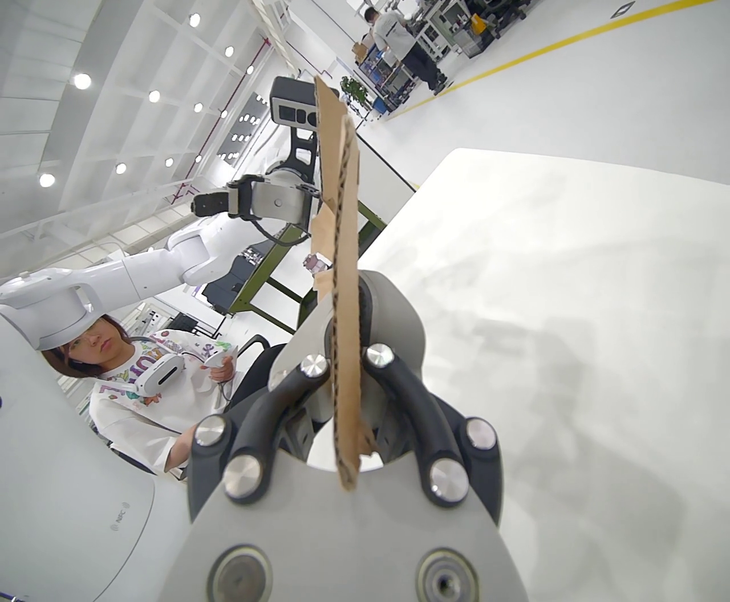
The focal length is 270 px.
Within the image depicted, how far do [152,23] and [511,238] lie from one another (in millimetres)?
5887

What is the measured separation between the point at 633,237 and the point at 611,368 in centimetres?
11.9

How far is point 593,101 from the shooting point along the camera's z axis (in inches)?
46.58

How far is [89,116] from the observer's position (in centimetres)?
368.1

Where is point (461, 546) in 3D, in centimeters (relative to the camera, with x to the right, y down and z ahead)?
(2.0, 4.9, 4.8)

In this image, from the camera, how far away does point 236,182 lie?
0.892ft

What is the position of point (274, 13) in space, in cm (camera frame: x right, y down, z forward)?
(-146.6, -484.6, 451.3)

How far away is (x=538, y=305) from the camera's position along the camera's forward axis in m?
0.257

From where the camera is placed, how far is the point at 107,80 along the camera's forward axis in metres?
3.588

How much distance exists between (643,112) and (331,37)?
5499mm

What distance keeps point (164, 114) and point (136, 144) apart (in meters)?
0.790

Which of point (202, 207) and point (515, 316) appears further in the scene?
point (515, 316)

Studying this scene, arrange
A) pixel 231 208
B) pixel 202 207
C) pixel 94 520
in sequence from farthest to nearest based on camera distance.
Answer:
pixel 94 520
pixel 231 208
pixel 202 207

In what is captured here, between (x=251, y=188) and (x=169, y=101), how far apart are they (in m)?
6.620

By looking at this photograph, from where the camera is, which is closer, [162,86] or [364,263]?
[364,263]

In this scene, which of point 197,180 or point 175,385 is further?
point 197,180

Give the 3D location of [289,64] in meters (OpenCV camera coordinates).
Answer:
(-1.428, -4.669, 5.505)

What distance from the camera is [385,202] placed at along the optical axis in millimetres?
1450

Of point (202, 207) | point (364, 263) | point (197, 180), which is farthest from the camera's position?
point (197, 180)

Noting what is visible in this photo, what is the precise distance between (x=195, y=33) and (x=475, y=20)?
4.606 m

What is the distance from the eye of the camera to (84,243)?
15.672ft

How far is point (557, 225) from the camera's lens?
286 mm

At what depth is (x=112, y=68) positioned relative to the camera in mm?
3520
